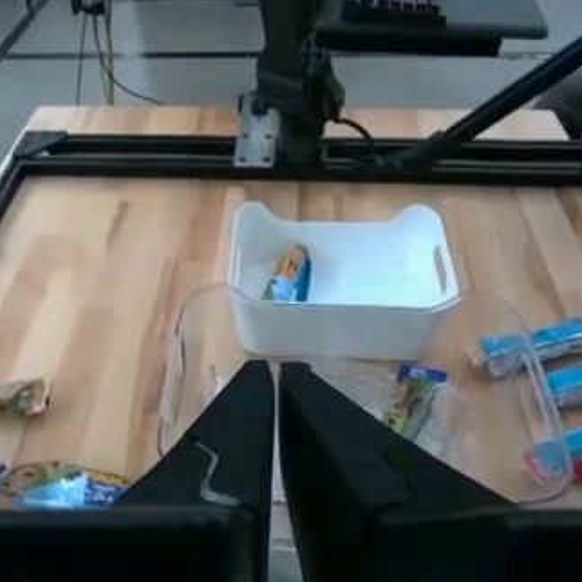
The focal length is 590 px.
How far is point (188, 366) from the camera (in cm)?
54.9
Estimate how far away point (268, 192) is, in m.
0.73
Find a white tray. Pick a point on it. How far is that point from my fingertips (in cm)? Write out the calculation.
Where the fingertips would meet: pixel (274, 386), depth ≈ 11.0 cm
White tray: pixel (398, 281), depth ≈ 59.6 cm
Ahead = object depth - fingertip depth = 59.6 - 11.0 = 48.6 cm
Right of the fingertips ≈ 17.1 cm
Down from the fingertips ≈ -2.2 cm
Distance = sqrt(ahead^2 + right^2 + down^2) = sqrt(48.6^2 + 17.1^2 + (-2.2)^2) = 51.6 cm
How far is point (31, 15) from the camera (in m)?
3.37
